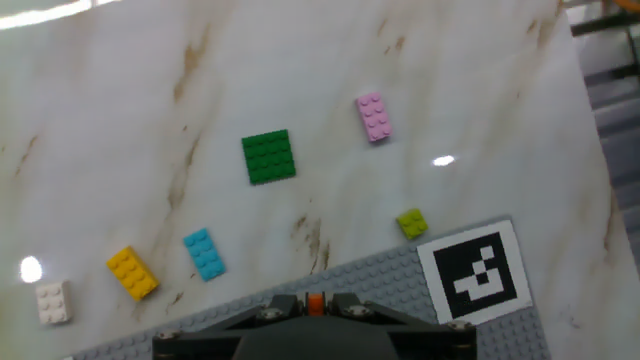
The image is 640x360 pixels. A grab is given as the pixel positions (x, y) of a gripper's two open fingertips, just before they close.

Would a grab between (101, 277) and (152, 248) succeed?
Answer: Yes

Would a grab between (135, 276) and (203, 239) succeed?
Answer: No

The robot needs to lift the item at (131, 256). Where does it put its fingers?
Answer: [[108, 291], [159, 253]]

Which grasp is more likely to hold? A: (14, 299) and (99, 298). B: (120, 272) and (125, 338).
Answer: A

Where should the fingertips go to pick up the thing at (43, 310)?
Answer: [[24, 306], [87, 296]]

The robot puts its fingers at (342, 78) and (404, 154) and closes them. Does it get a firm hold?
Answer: Yes

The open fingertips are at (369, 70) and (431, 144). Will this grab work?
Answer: No

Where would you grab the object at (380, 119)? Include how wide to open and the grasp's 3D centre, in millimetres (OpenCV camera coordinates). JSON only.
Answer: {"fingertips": [[346, 126], [397, 108]], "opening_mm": 39, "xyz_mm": [34, -41, 317]}

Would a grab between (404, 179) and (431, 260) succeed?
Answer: Yes

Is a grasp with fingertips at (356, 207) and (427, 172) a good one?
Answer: No

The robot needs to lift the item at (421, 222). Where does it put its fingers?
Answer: [[386, 235], [434, 210]]

